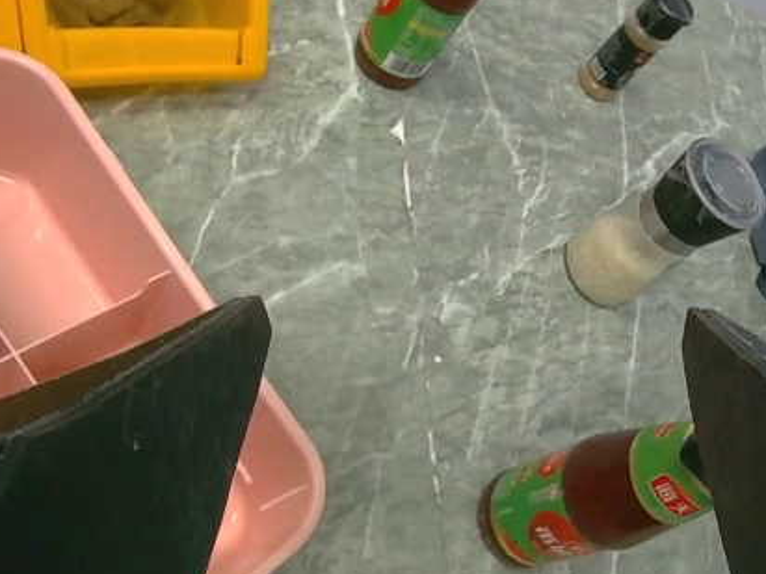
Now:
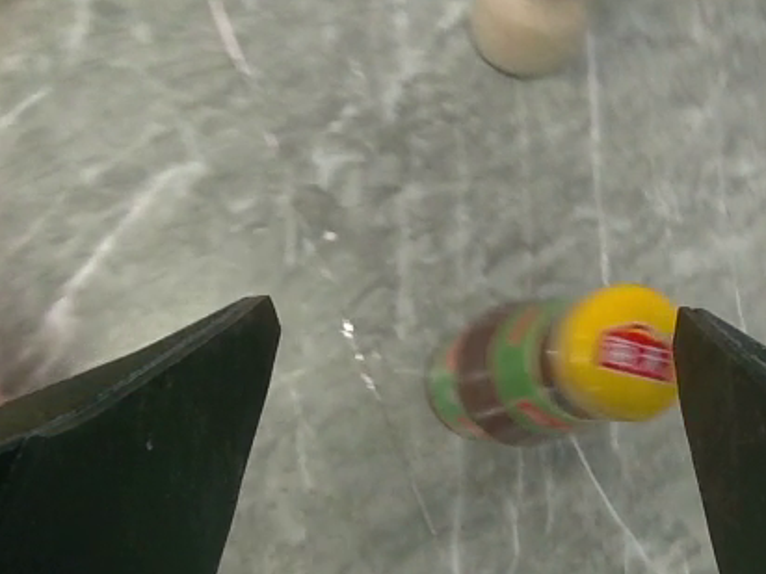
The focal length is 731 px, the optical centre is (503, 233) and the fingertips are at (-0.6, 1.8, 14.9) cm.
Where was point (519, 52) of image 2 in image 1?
[605, 282]
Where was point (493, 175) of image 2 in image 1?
[559, 364]
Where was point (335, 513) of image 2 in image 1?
out of view
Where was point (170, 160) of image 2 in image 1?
[343, 256]
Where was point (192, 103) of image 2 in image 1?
[370, 223]
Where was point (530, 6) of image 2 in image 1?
[627, 252]
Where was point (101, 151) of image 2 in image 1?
[298, 228]
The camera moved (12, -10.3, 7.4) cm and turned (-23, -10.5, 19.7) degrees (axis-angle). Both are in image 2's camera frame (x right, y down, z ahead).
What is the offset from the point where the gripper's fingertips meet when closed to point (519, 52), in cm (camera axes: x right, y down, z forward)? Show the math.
Match in image 1: (605, 282)
Lens distortion: small
Without the rotation = (605, 282) rotated by (23, 10.5, -19.7) degrees = (715, -89)
Disparity in x = 715 − 519 = 196 px
Pixels from centre = 715 − 503 = 212 px
Depth = (focal length × move right − pixels from centre × move ahead) / disparity = (731 × 12 − 212 × 7.4) / 196 = (8772 − 1568.8) / 196 = 7203.2 / 196 = 36.8 cm
Right of the camera = (x − centre x) × depth / focal length = (519 − 503) × 36.8 / 731 = 0.8 cm
Down from the camera = (y − centre y) × depth / focal length = (52 − 233) × 36.8 / 731 = -9.1 cm
Offset = (right, down, depth) − fingertips = (0.8, -9.1, 36.8) − (-0.6, 1.8, 14.9) = (1.4, -10.9, 21.9) cm
Between the fingers? no
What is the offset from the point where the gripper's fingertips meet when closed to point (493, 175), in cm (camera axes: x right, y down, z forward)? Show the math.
Match in image 1: (559, 364)
Lens distortion: small
Without the rotation = (559, 364) rotated by (23, 10.5, -19.7) degrees = (690, 18)
Disparity in x = 690 − 493 = 197 px
Pixels from centre = 690 − 503 = 187 px
Depth = (focal length × move right − pixels from centre × move ahead) / disparity = (731 × 12 − 187 × 7.4) / 197 = (8772 − 1383.8) / 197 = 7388.2 / 197 = 37.5 cm
Right of the camera = (x − centre x) × depth / focal length = (493 − 503) × 37.5 / 731 = -0.5 cm
Down from the camera = (y − centre y) × depth / focal length = (175 − 233) × 37.5 / 731 = -3.0 cm
Offset = (right, down, depth) − fingertips = (-0.5, -3.0, 37.5) − (-0.6, 1.8, 14.9) = (0.1, -4.8, 22.6) cm
Between the fingers? no
